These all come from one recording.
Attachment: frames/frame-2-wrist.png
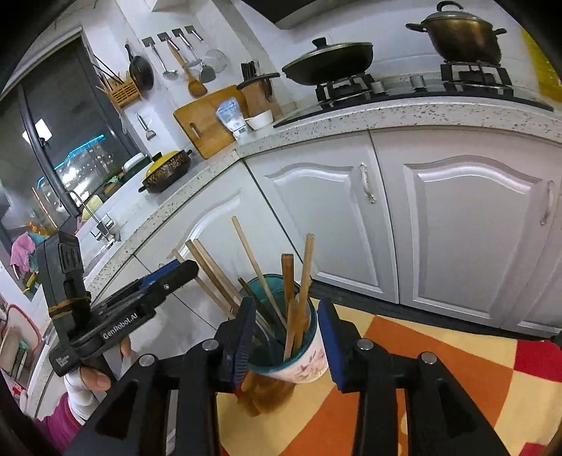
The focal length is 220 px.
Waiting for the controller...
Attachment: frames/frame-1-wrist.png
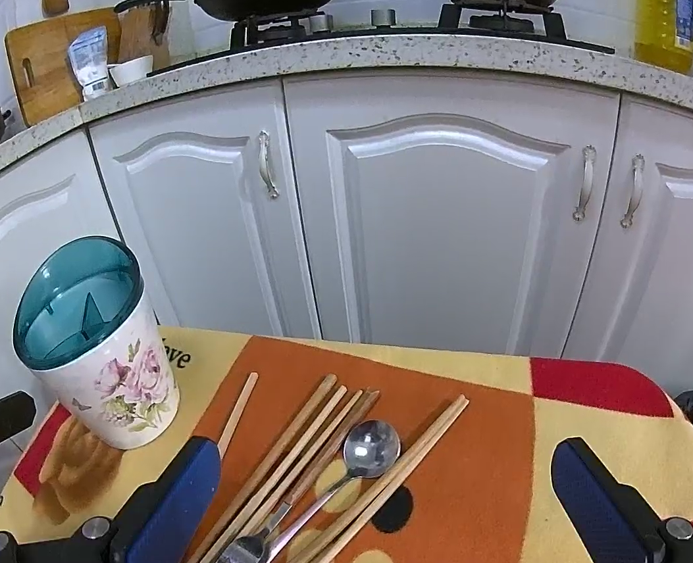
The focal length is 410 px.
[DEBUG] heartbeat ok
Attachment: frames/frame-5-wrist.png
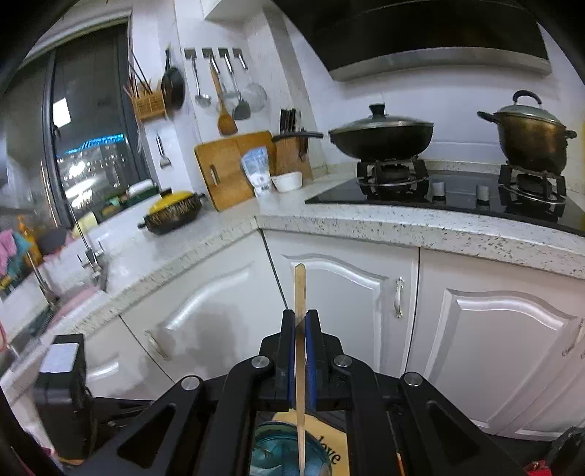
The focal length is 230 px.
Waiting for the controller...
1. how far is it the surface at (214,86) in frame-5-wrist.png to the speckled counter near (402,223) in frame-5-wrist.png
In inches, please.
distance from the surface at (214,86) in frame-5-wrist.png to the speckled counter near (402,223) in frame-5-wrist.png is roughly 36.7 inches
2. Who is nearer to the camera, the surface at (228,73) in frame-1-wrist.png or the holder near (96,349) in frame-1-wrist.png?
From the camera's viewpoint, the closer of the surface at (228,73) in frame-1-wrist.png and the holder near (96,349) in frame-1-wrist.png is the holder near (96,349) in frame-1-wrist.png.
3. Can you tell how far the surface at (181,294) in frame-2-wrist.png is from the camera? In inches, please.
The surface at (181,294) in frame-2-wrist.png is at a depth of 24.4 inches.
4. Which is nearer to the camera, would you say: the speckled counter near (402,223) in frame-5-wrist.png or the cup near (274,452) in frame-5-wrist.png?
Comparing how far the speckled counter near (402,223) in frame-5-wrist.png and the cup near (274,452) in frame-5-wrist.png are from the camera, the nearer is the cup.
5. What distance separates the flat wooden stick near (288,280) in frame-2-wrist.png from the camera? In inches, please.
The depth of the flat wooden stick near (288,280) in frame-2-wrist.png is 7.7 inches.
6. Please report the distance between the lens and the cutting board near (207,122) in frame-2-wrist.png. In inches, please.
The photo places the cutting board near (207,122) in frame-2-wrist.png at a depth of 32.1 inches.
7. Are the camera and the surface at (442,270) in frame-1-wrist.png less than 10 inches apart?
Nope
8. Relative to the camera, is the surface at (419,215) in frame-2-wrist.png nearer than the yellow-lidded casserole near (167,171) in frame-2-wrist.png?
Yep
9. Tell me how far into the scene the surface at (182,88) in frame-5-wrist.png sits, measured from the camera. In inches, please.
The surface at (182,88) in frame-5-wrist.png is at a depth of 25.8 inches.
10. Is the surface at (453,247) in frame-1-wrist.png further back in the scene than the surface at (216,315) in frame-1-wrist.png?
Nope
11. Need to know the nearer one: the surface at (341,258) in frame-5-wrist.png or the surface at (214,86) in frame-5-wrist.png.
From the camera's viewpoint, the closer of the surface at (341,258) in frame-5-wrist.png and the surface at (214,86) in frame-5-wrist.png is the surface at (341,258) in frame-5-wrist.png.
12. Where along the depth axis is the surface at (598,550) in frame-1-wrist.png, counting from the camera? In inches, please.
The range from the camera to the surface at (598,550) in frame-1-wrist.png is 2.5 inches.
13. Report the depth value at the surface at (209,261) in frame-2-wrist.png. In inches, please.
The photo places the surface at (209,261) in frame-2-wrist.png at a depth of 10.3 inches.
